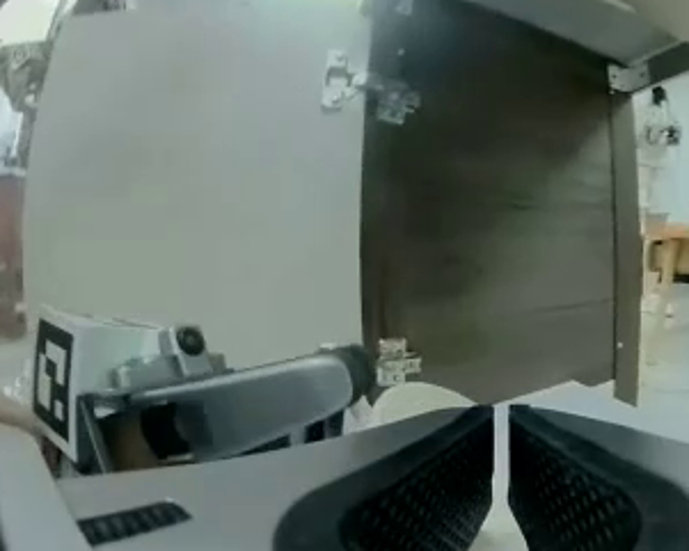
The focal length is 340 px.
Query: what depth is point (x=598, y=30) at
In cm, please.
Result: Approx. 32.7cm
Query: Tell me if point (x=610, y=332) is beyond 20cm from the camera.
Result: Yes
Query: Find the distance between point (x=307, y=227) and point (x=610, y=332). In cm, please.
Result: Approx. 45.4cm
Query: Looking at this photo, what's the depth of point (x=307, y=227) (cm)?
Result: Approx. 34.1cm
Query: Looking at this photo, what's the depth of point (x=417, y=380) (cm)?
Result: Approx. 38.7cm
